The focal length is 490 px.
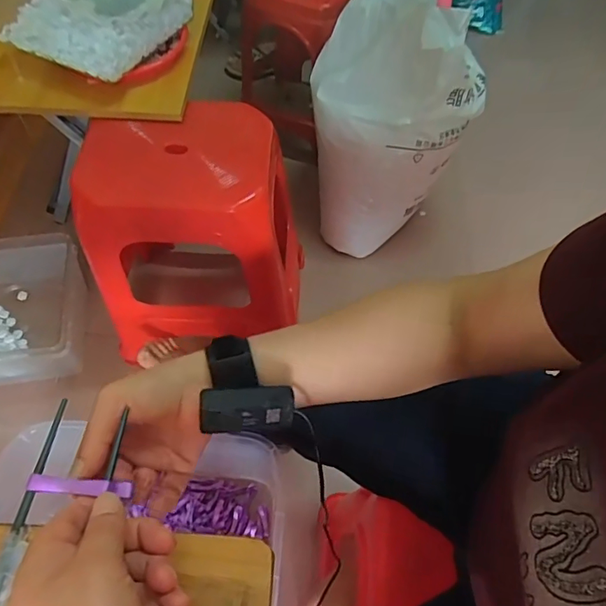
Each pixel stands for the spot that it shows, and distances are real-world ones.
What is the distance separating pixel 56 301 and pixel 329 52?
0.874 metres

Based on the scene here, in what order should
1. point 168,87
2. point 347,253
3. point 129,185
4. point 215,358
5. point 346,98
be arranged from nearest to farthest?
point 215,358 < point 129,185 < point 168,87 < point 346,98 < point 347,253

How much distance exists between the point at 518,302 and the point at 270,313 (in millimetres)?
722

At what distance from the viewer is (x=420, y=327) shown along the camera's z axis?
0.386 metres

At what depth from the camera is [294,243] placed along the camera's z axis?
3.794 ft

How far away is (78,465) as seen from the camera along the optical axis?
343 millimetres

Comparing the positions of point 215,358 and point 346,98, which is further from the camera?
point 346,98

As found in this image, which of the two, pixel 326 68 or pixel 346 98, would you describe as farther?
pixel 326 68

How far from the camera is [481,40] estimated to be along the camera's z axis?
6.401 ft

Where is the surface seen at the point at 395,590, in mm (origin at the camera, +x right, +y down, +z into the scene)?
(117, 362, 588)

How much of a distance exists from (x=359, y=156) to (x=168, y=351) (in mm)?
590

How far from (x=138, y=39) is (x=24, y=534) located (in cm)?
85.4

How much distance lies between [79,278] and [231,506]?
668 millimetres

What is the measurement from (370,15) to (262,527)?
41.10 inches

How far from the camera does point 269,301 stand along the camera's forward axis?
978mm

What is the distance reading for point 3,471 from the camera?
2.606ft

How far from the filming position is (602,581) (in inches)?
8.79

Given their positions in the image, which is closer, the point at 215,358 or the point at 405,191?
the point at 215,358

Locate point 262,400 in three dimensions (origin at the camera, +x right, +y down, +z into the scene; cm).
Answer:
(-2.9, 7.3, 36.2)

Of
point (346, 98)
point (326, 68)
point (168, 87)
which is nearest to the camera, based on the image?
point (168, 87)

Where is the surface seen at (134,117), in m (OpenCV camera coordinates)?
(-0.286, -0.315, 0.877)

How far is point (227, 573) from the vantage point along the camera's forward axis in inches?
11.89

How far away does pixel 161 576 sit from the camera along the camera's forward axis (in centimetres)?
27.2
